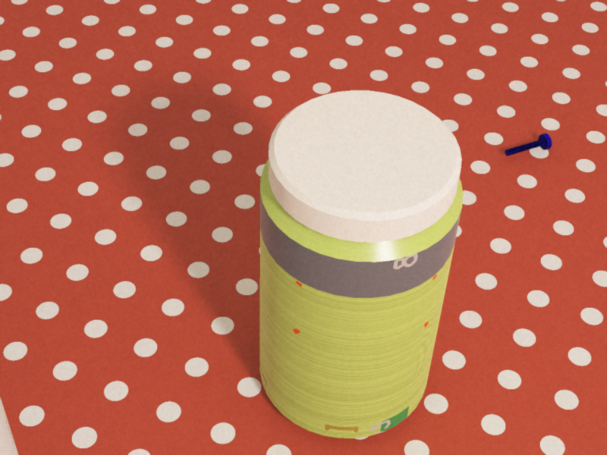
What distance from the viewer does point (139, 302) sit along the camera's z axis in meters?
0.512

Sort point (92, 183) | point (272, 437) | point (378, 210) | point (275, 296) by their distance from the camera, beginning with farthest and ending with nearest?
point (92, 183)
point (272, 437)
point (275, 296)
point (378, 210)

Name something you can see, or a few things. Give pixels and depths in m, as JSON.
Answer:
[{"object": "jar", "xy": [354, 258], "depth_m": 0.371}]

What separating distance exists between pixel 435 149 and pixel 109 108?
287 mm

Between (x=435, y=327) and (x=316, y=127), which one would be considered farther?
(x=435, y=327)

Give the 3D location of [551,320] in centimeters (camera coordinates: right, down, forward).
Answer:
(12.3, 4.6, 51.3)

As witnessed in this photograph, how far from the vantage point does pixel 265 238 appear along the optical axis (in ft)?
1.312

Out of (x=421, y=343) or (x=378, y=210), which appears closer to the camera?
(x=378, y=210)

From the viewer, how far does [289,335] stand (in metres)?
0.418

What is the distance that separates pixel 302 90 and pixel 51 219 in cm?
17.6

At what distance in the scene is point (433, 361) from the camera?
493 millimetres

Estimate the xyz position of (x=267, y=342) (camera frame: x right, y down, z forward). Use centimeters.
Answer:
(-1.5, 4.9, 44.1)

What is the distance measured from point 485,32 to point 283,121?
32.8 cm

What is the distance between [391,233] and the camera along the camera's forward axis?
0.366m

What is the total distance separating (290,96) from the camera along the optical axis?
2.061 ft

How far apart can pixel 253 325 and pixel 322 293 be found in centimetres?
12.3

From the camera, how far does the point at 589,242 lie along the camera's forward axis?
551 millimetres

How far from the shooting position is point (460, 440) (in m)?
0.463
